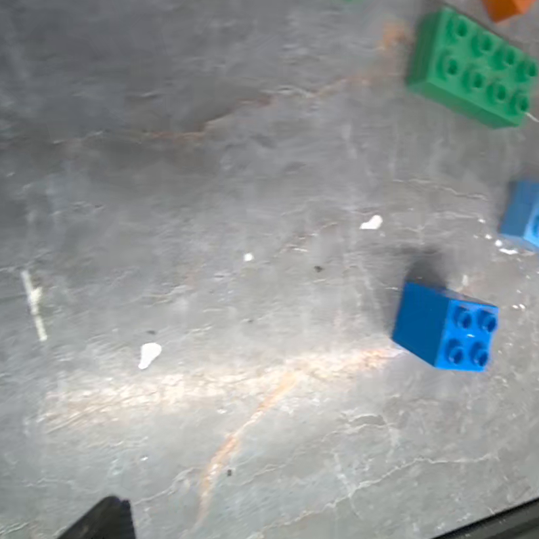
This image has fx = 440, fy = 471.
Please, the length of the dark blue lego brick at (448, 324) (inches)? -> 1.9 inches
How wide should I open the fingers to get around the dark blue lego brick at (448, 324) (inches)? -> 1.3 inches
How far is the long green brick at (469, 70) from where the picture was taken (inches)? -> 8.1 inches
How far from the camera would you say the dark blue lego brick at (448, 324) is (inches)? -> 8.0 inches
